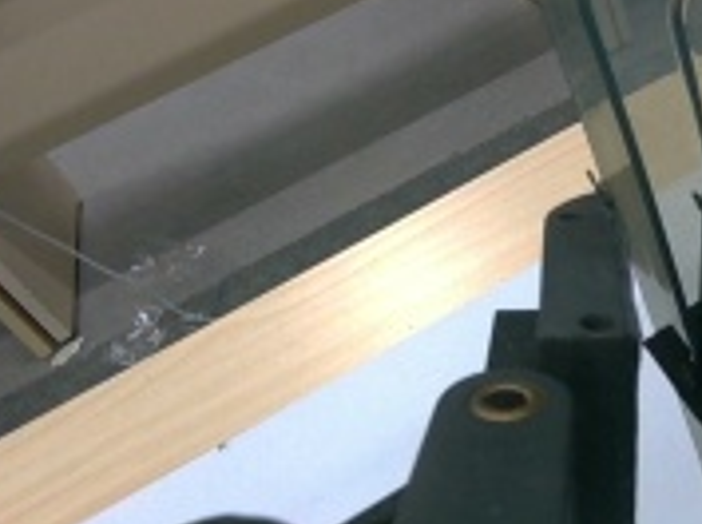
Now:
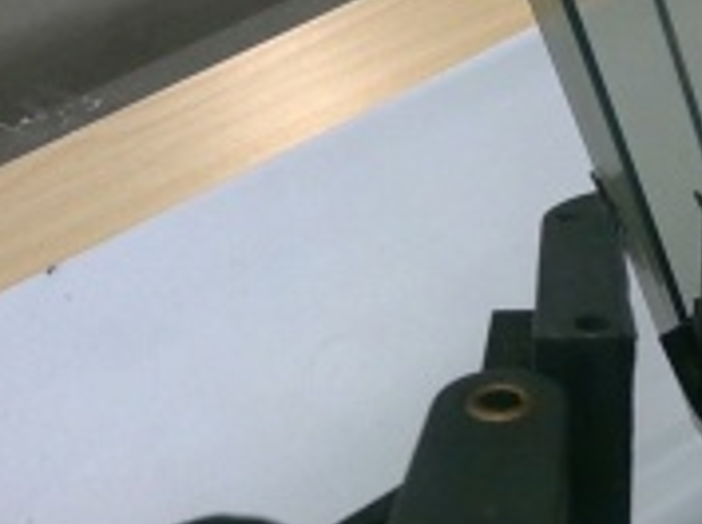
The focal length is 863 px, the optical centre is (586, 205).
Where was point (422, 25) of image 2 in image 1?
[511, 214]
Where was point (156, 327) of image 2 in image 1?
[312, 496]
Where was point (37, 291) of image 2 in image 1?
[213, 466]
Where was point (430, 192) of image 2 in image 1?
hidden
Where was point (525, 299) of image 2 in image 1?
hidden
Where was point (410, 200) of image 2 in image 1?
hidden
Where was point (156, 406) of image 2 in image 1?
out of view
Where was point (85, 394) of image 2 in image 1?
out of view
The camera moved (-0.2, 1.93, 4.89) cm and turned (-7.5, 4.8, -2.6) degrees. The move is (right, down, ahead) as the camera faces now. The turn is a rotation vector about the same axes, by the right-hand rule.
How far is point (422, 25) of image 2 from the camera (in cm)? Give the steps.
Match in image 1: (511, 214)
Lens distortion: small
Without the rotation = (511, 214) rotated by (7.5, -4.8, 2.6) degrees = (439, 95)
Shift in y = 95 - 25 = 70 px
Pixels from centre = 95 - 205 = -110 px
Depth = (focal length * move down - pixels from centre * move ahead) / shift = (863 * 1.93 - (-110) * 4.89) / 70 = (1665.59 - (-537.9)) / 70 = 2203.49 / 70 = 31.5 cm
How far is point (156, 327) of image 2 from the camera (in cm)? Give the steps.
Match in image 1: (312, 496)
Lens distortion: small
Without the rotation = (312, 496) rotated by (7.5, -4.8, 2.6) degrees = (230, 368)
Shift in x = 230 - 156 = 74 px
Pixels from centre = 230 - 586 = -356 px
Depth = (focal length * move right - pixels from centre * move ahead) / shift = (863 * (-0.2) - (-356) * 4.89) / 74 = (-172.6 - (-1740.84)) / 74 = 1568.24 / 74 = 21.2 cm
